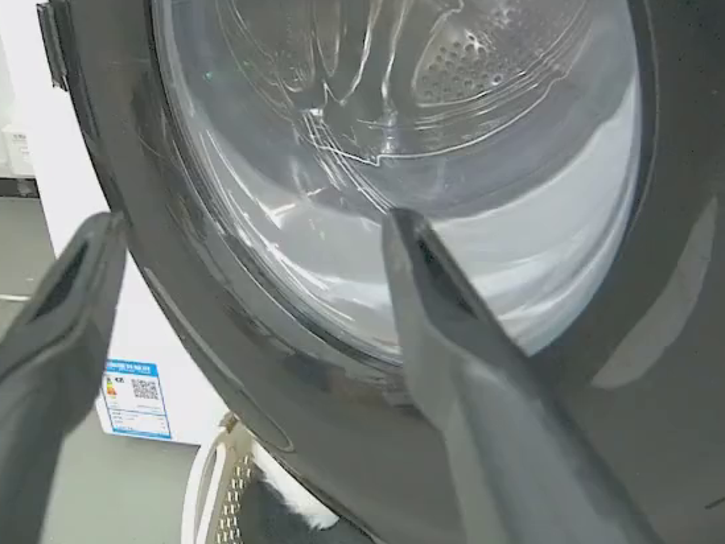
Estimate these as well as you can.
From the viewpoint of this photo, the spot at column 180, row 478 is 693 mm away.
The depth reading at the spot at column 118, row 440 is 730 mm.
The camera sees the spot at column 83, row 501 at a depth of 667 mm.
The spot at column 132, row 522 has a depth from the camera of 650 mm.
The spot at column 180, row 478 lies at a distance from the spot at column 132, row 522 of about 64 mm.
